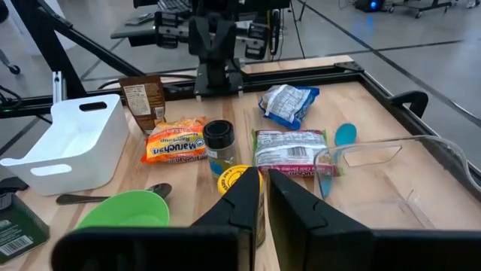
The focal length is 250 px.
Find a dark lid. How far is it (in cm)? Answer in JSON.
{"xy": [219, 128], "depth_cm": 34.5}
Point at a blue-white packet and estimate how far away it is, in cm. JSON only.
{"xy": [286, 101], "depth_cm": 49.6}
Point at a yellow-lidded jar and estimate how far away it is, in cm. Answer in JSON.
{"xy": [229, 175], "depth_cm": 26.8}
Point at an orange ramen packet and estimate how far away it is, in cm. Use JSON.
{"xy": [176, 146], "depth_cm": 44.6}
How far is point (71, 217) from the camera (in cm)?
37.6
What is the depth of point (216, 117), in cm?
56.2
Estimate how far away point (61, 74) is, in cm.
57.4
